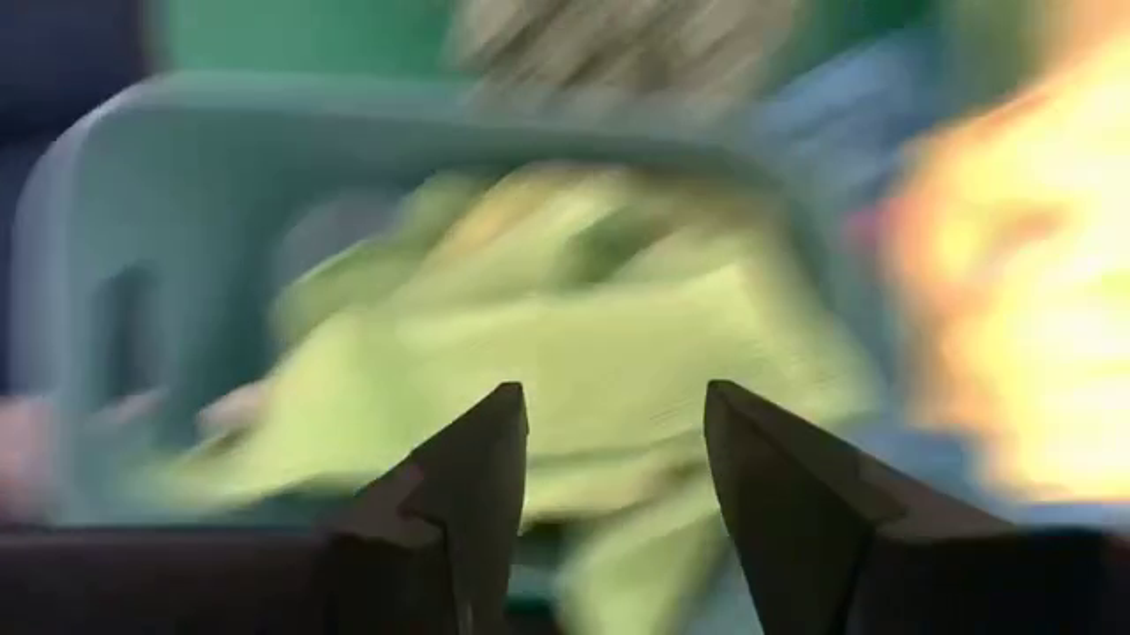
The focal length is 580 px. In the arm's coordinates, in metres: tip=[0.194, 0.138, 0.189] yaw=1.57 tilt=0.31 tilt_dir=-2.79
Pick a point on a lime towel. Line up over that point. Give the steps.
Lime towel: pixel (583, 344)
Spot straight below the gripper: (622, 359)
Offset right in the image ≈ -0.012 m
Offset up in the image ≈ 0.005 m
Image right, in the arm's axes = (cos(yaw), sin(yaw)) = (cos(1.57), sin(1.57)) = (0.001, 1.000)
Image up, in the arm's axes = (-sin(yaw), cos(yaw)) = (-1.000, 0.001)
Move = offset right · image right + offset up · image up = -0.012 · (0.001, 1.000) + 0.005 · (-1.000, 0.001) = (-0.005, -0.012) m
Goal = tip + move = (0.194, 0.138) + (-0.005, -0.012) = (0.189, 0.126) m
Distance to move = √((-0.005)² + (-0.012)²) = 0.013 m
Already lined up (within 0.02 m)? 0.013 < 0.02, so yes
